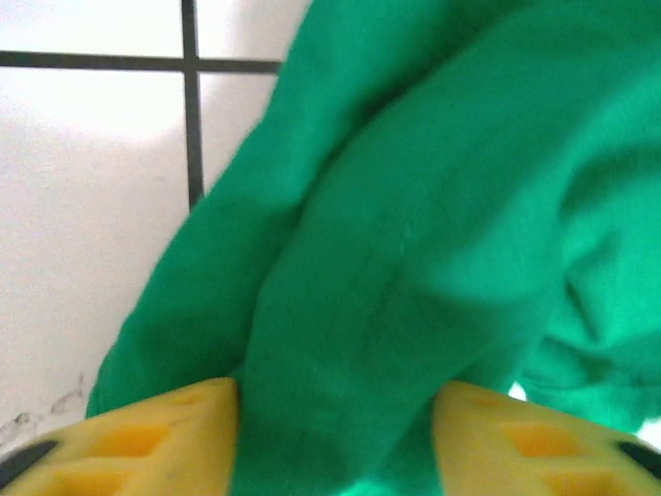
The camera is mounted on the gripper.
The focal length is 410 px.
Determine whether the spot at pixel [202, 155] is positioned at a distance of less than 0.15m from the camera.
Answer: Yes.
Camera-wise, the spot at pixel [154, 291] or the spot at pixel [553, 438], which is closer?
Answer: spot at pixel [553, 438]
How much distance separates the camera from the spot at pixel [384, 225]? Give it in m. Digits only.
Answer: 0.075
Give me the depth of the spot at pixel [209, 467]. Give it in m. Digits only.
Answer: 0.074
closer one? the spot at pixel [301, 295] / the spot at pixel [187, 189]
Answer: spot at pixel [301, 295]
